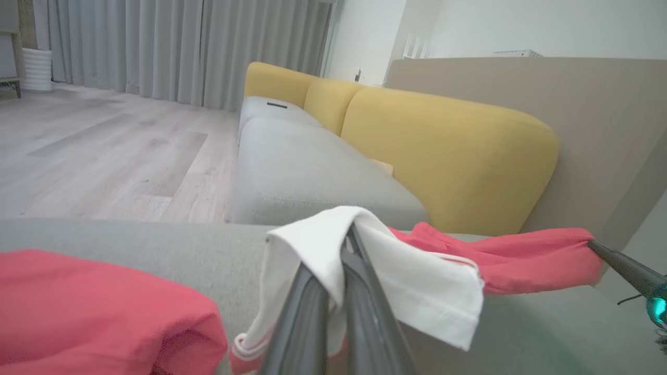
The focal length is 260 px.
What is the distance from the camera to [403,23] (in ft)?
5.530

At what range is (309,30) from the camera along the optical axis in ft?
10.598

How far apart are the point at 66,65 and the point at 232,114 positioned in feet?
6.008

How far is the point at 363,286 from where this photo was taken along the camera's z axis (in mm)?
70

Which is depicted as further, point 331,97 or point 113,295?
point 331,97

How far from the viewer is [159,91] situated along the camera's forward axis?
3012 mm

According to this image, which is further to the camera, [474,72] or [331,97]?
[331,97]

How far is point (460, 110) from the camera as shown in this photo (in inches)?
32.50

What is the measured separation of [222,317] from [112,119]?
245.6cm

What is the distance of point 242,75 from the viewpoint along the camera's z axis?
10.562 ft

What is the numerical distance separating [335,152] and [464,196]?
50.9cm

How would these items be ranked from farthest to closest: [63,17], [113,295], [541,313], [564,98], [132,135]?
1. [63,17]
2. [132,135]
3. [564,98]
4. [541,313]
5. [113,295]

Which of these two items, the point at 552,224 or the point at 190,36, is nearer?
the point at 552,224

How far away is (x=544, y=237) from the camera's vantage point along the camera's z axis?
1.047 feet

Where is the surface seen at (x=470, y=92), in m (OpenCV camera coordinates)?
(0.619, -0.481, 1.132)

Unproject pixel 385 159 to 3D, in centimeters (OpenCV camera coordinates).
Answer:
(23.3, -17.6, 114.6)

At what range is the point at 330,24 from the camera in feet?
10.450

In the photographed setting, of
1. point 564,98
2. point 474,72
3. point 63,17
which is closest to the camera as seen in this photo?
point 564,98

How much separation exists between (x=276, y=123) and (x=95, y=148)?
1057mm

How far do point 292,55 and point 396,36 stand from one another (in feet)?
6.565

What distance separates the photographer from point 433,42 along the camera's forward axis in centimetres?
177.6

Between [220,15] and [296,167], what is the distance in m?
3.189

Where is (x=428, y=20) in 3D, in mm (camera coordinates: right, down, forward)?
(655, -1239, 1723)
